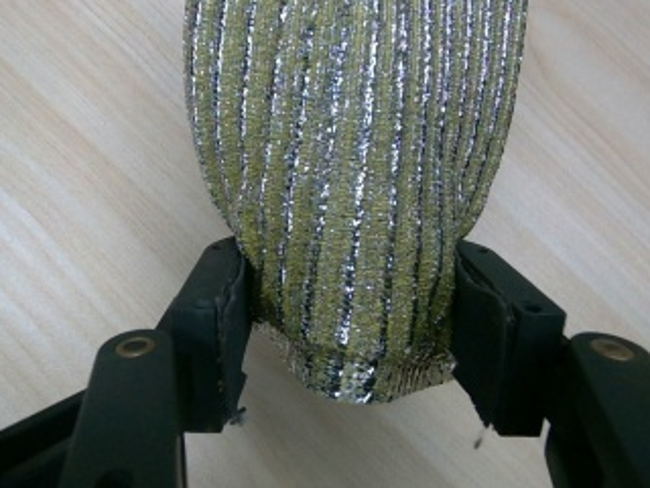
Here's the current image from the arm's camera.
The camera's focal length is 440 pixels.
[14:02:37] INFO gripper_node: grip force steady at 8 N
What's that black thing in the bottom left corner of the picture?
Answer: A gripper finger
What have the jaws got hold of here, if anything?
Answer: A glittery striped fabric item
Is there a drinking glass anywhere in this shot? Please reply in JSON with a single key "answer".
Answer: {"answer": "no"}
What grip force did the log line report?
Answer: 8 N
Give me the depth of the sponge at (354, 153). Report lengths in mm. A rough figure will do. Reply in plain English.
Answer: The camera's distance to the sponge at (354, 153) comes out to 73mm.
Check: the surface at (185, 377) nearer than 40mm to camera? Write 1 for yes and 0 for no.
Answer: 0
